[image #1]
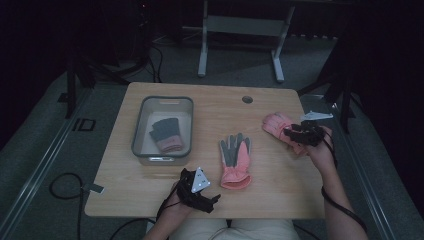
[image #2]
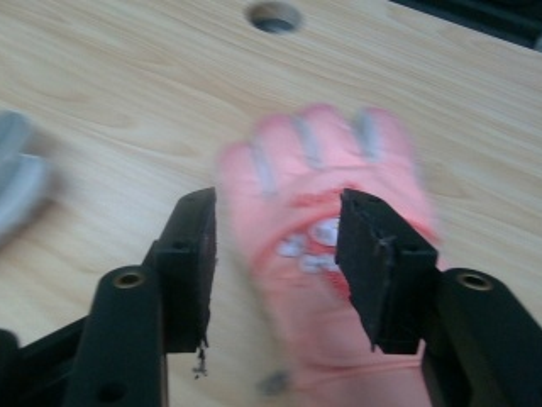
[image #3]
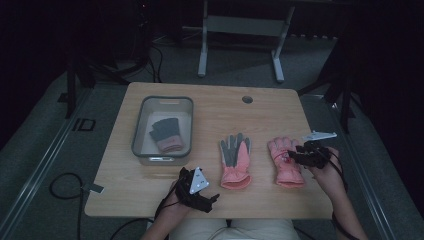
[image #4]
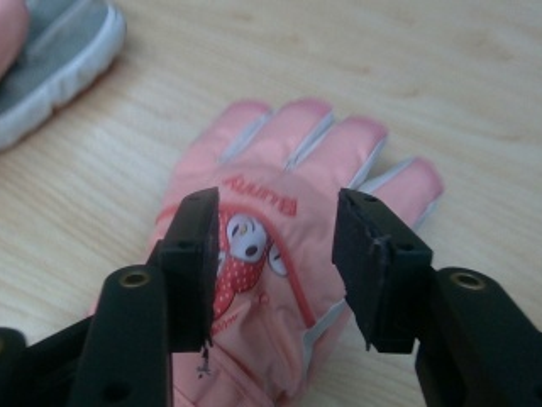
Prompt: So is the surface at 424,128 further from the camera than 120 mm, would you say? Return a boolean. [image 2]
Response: true

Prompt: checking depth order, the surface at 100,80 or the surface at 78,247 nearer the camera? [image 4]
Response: It's the surface at 78,247.

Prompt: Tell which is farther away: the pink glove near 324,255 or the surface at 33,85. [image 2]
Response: The surface at 33,85 is the more distant one.

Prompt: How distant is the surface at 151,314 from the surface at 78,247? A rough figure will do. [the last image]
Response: The distance is about 136 mm.

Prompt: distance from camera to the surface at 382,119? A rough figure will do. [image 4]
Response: 227 mm or so.

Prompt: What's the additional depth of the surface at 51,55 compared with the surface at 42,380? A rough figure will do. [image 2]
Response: The surface at 51,55 is 211 mm farther back.

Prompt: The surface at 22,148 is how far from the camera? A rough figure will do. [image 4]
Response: It's 188 mm away.

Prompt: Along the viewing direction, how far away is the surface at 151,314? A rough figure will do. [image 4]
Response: The camera is 59 mm from the surface at 151,314.

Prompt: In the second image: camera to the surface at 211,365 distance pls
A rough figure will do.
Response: Roughly 172 mm from the viewpoint.

